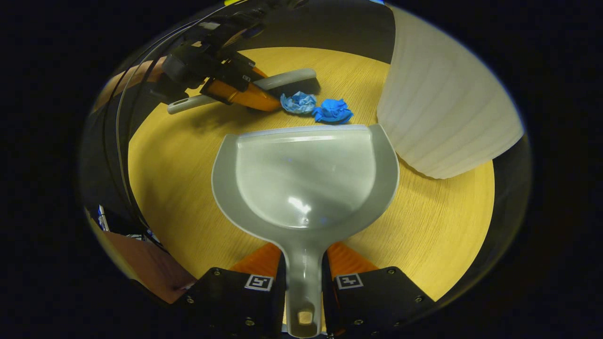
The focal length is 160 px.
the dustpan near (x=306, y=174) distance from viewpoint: 18.1 centimetres
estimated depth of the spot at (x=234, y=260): 18.3 centimetres
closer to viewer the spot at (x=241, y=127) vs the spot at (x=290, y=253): the spot at (x=290, y=253)
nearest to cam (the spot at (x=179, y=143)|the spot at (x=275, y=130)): the spot at (x=275, y=130)
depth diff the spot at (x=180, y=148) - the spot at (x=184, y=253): 6.8 centimetres
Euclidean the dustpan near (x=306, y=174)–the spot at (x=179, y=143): 31.9 centimetres
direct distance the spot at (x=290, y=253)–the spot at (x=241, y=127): 24.3 centimetres
